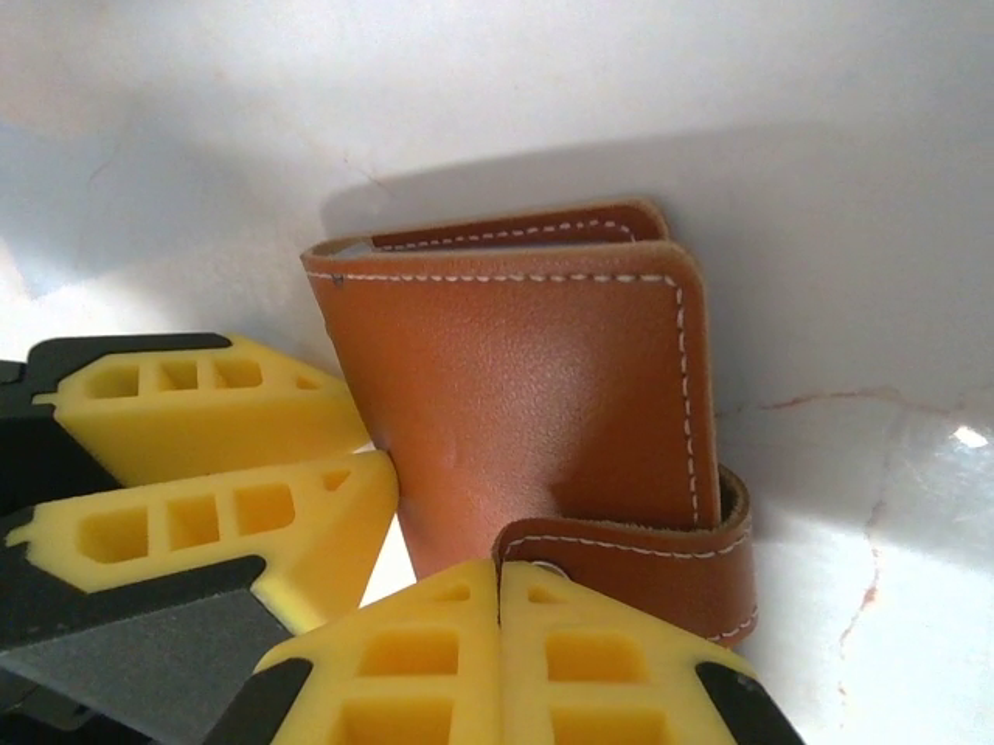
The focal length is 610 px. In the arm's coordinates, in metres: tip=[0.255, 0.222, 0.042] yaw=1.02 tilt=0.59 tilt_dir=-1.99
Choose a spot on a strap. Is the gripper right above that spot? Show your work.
Strap: pixel (653, 561)
Where the gripper would land: (546, 537)
Offset right in the image ~ 0.019 m
Offset up in the image ~ 0.011 m (measured parallel to the ground, though from here the point appears below the landing spot)
Image right, in the arm's axes = (cos(yaw), sin(yaw)) = (cos(1.02), sin(1.02)) = (0.523, 0.852)
Image up, in the arm's axes = (-sin(yaw), cos(yaw)) = (-0.852, 0.523)
Move = offset right * image right + offset up * image up = 0.019 * (0.523, 0.852) + 0.011 * (-0.852, 0.523) = (0.001, 0.022) m
Goal = tip + move = (0.255, 0.222) + (0.001, 0.022) = (0.256, 0.244) m
Length of the move = sqrt(0.001**2 + 0.022**2) = 0.022 m
Lined up (within 0.02 m)? 0.022 >= 0.02, so no
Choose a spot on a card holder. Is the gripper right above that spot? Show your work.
Card holder: pixel (528, 390)
Where the gripper would land: (546, 537)
Offset right in the image ~ -0.004 m
Offset up in the image ~ 0.028 m
Image right, in the arm's axes = (cos(yaw), sin(yaw)) = (cos(1.02), sin(1.02)) = (0.523, 0.852)
Image up, in the arm's axes = (-sin(yaw), cos(yaw)) = (-0.852, 0.523)
Move = offset right * image right + offset up * image up = -0.004 * (0.523, 0.852) + 0.028 * (-0.852, 0.523) = (-0.026, 0.011) m
Goal = tip + move = (0.255, 0.222) + (-0.026, 0.011) = (0.229, 0.233) m
Length of the move = sqrt((-0.026)**2 + 0.011**2) = 0.028 m
Lined up (within 0.02 m)? 0.028 >= 0.02, so no
